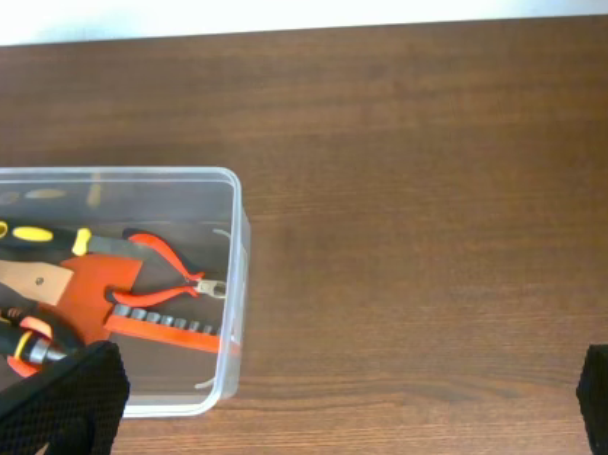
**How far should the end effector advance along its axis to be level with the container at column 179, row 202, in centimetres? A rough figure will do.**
32 centimetres

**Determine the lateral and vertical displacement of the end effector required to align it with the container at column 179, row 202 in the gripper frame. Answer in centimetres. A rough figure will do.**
left: 16 centimetres, down: 11 centimetres

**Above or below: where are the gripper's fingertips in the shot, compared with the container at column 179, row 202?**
below

